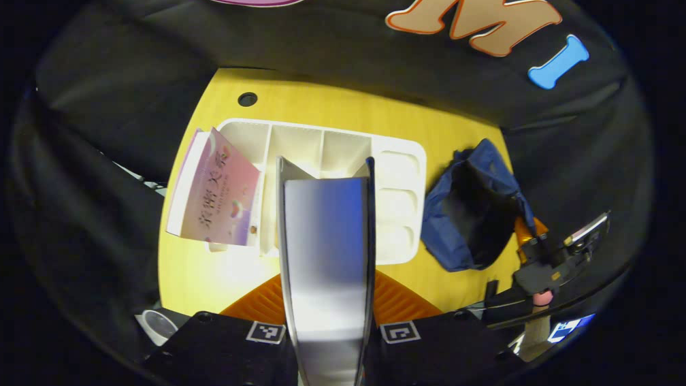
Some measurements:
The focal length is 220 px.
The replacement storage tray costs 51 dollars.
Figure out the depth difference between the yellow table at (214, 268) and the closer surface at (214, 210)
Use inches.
5.8 in
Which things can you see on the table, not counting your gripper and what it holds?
White compartment tray, pink book, dark blue bag
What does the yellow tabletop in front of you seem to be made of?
Wood or a wood-look laminate
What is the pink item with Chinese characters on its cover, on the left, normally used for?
It looks like a book, which is normally used for reading.
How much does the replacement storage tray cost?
The replacement storage tray costs 51 dollars.
